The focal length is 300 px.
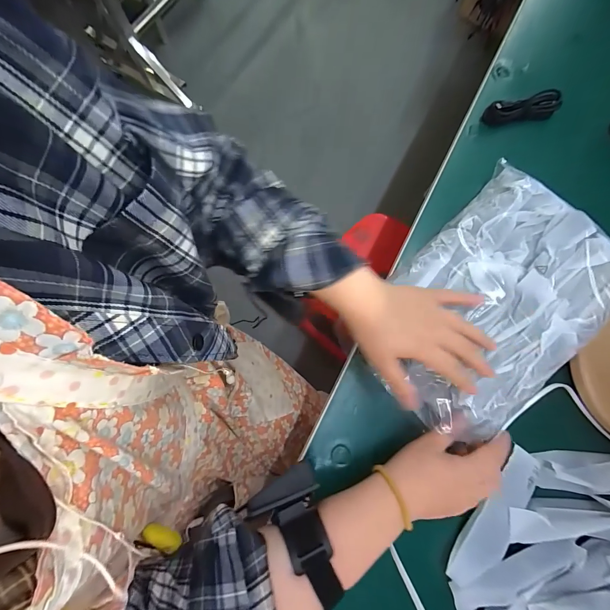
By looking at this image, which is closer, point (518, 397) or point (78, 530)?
point (78, 530)

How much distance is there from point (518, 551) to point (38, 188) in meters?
0.50

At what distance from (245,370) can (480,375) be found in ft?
1.01

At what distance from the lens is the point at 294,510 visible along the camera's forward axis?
278mm

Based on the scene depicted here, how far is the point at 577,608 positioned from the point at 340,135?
6.012ft

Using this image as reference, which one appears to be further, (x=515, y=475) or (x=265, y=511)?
(x=515, y=475)

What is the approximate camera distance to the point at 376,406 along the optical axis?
1.215 ft

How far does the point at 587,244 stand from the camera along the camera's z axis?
335mm

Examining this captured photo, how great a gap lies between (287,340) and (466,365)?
84.2 cm

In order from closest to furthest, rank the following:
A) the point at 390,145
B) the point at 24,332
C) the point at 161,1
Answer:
the point at 24,332
the point at 161,1
the point at 390,145

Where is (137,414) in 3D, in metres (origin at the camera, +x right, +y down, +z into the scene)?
(-0.128, 0.084, 0.232)

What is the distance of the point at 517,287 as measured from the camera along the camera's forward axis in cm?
31.9

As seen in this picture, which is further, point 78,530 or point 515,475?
point 515,475

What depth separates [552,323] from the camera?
314mm

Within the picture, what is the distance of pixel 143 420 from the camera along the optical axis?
0.24 metres

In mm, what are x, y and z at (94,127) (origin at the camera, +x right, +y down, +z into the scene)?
(-117, -99, 169)

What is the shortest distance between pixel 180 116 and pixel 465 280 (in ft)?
1.03

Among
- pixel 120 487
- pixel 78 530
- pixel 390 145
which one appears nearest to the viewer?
pixel 78 530

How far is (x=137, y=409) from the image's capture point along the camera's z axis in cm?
23.3

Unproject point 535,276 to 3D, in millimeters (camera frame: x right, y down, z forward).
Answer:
(246, -31, 323)

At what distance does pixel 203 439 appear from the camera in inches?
14.20

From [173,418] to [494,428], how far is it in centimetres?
32.8

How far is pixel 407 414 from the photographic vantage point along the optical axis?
1.203 feet
